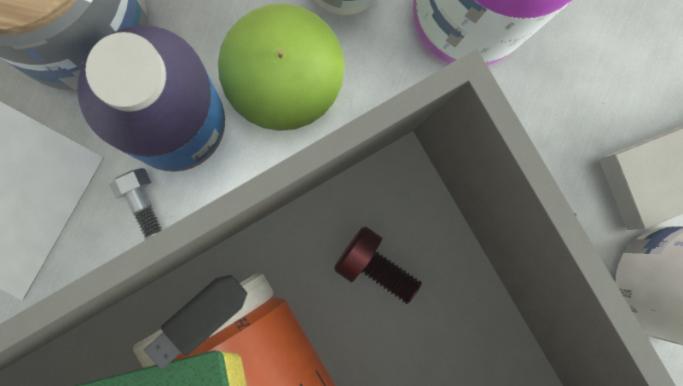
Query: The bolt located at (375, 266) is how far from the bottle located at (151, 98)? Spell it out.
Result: seven inches
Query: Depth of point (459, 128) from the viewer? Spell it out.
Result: seventeen inches
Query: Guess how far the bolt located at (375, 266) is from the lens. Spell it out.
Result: twenty inches
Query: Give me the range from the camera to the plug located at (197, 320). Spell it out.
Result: sixteen inches
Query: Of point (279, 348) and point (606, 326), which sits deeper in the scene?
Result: point (279, 348)
